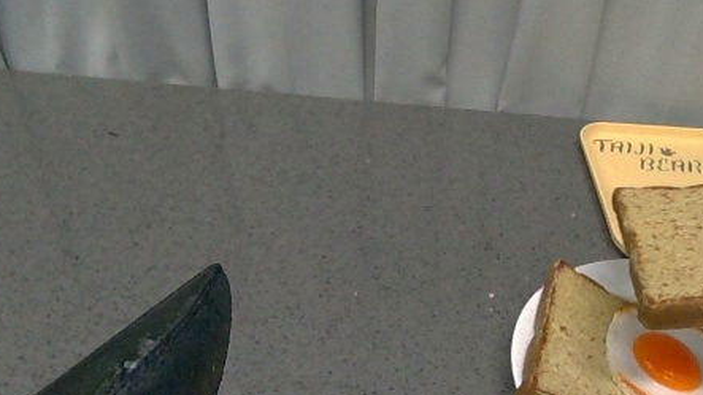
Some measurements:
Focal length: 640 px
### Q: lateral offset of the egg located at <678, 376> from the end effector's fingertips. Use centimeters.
right by 13.5

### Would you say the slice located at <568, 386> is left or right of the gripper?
right

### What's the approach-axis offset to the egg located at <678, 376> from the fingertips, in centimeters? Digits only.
18.2

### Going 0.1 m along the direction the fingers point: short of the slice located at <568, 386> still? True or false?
true

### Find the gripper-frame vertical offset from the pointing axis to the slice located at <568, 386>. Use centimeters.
down by 21.5

